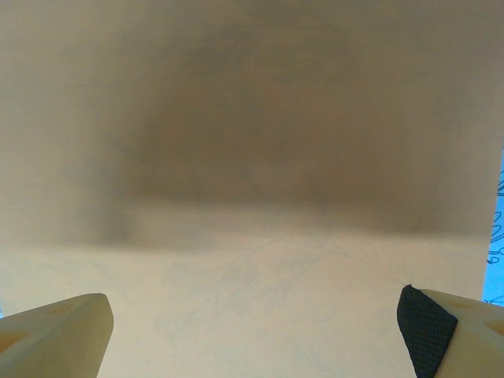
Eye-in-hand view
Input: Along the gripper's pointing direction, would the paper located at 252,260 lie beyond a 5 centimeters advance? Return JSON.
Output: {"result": false}
